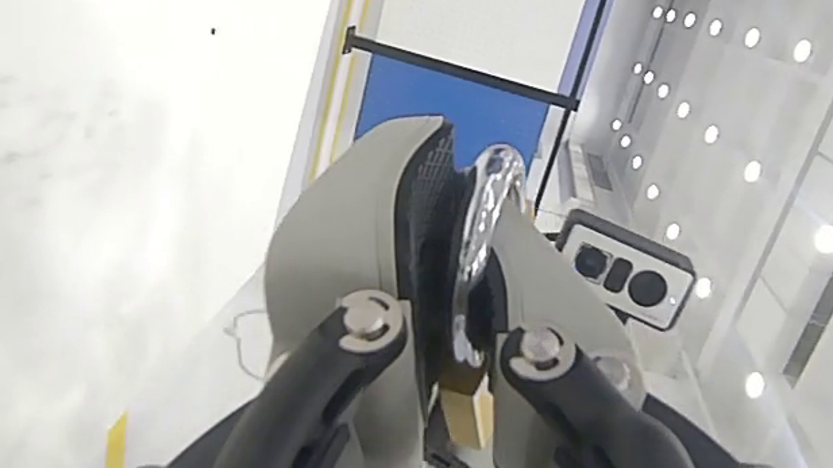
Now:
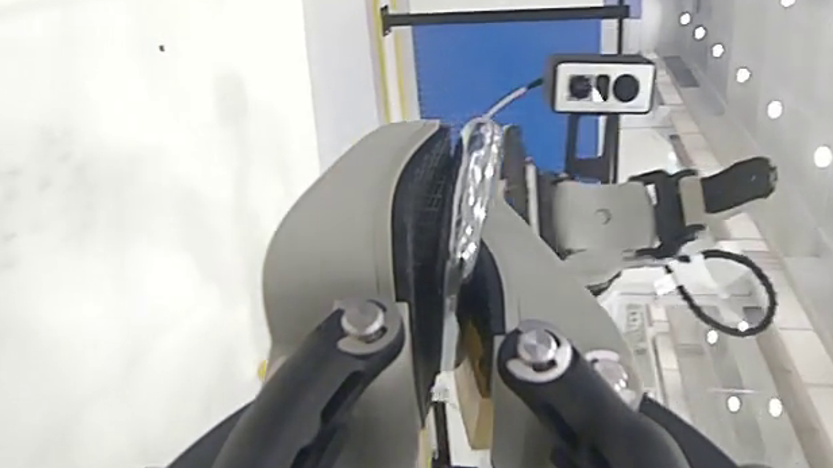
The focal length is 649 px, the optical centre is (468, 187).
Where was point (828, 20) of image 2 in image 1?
[739, 166]
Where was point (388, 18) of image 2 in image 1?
[352, 38]
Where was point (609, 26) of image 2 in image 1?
[556, 112]
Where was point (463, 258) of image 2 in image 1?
moved
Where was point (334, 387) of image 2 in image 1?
on the gripper
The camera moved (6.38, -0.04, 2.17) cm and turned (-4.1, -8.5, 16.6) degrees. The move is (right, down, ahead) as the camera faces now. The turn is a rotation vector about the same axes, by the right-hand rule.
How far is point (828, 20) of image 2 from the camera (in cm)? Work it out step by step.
In image 1: (739, 166)
Lens distortion: small
Without the rotation = (739, 166) rotated by (4.1, 8.5, -16.6) degrees = (836, 18)
Disparity in x = 836 - 828 = 8 px, too small to triangulate
Estimated depth: about 619.7 cm
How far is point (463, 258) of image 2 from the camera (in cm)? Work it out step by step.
In image 1: it moved, so can't triangulate
Estimated depth: about 11.7 cm
